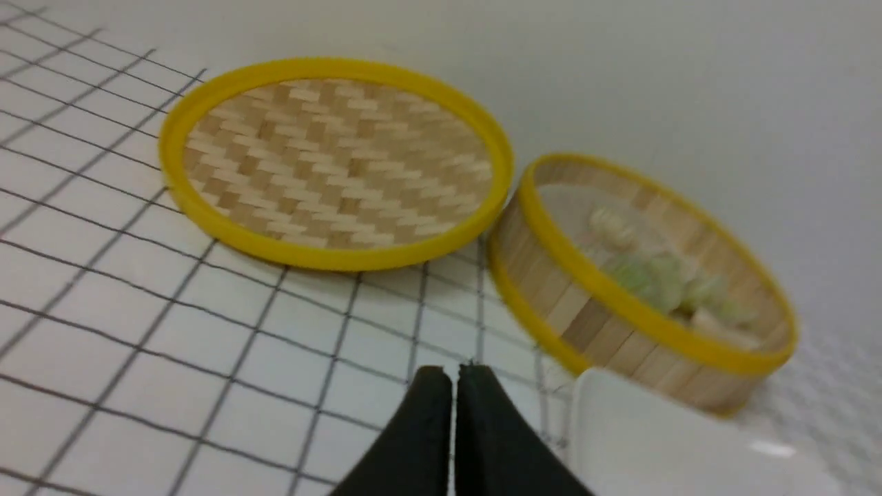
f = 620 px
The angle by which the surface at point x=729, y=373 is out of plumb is 3 degrees.
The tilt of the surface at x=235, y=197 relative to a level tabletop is 5 degrees.
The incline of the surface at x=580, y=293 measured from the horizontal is 90 degrees.
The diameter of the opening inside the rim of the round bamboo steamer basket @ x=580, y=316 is 0.244m.
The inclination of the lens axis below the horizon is 28 degrees.
